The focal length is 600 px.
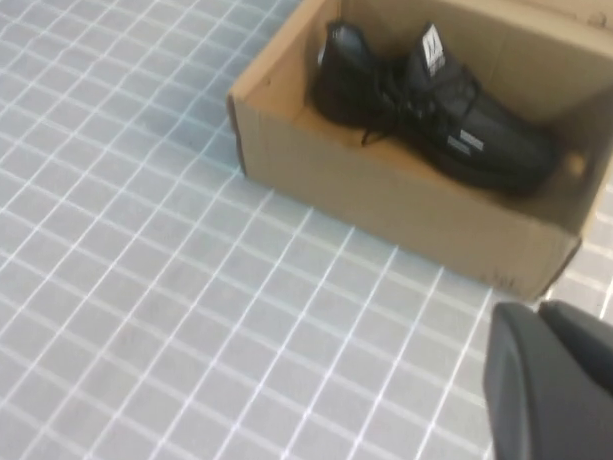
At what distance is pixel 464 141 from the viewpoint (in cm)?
59.7

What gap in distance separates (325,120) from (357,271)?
0.631ft

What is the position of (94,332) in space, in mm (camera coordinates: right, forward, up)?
(-197, 559, -95)

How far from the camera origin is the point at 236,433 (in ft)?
1.667

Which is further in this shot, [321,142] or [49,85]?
[49,85]

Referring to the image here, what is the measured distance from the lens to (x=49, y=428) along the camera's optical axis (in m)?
0.516

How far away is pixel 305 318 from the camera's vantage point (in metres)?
0.560

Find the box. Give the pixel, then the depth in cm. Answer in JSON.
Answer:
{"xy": [409, 211], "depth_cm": 53.2}

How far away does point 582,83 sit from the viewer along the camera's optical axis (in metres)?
0.580

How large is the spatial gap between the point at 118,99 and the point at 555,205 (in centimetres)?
49.8

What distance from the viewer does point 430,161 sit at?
2.118ft

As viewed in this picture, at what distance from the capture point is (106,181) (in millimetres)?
648

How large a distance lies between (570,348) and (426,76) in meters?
0.531

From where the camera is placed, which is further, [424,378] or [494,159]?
[494,159]

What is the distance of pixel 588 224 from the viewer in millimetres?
453

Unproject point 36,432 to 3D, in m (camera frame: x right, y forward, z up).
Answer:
(-0.230, 0.515, -0.173)

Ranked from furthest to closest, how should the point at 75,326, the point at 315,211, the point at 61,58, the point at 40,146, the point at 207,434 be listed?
the point at 61,58
the point at 40,146
the point at 315,211
the point at 75,326
the point at 207,434

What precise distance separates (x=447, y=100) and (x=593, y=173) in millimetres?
148
